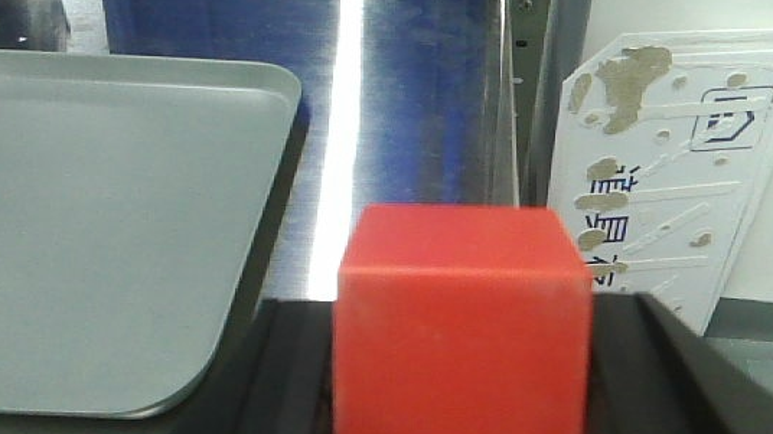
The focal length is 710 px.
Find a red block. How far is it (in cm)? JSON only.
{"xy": [465, 302], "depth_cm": 8.8}
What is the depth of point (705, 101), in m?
0.888
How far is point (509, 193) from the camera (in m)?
0.395
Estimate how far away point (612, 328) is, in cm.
9.8
